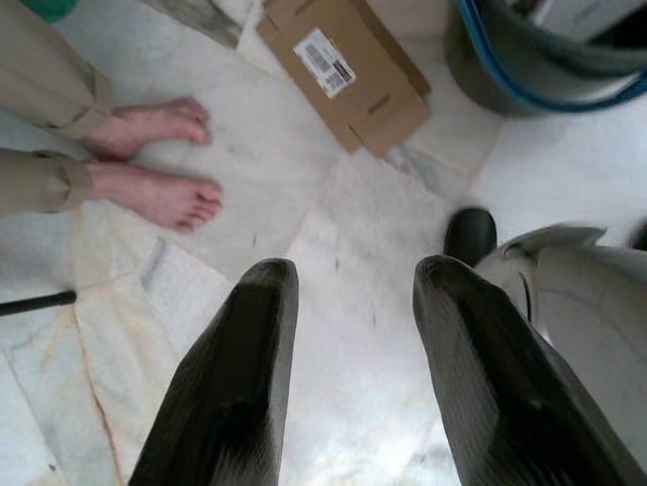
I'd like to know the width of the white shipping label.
50 mm
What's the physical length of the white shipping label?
95 mm
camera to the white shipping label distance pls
607 mm
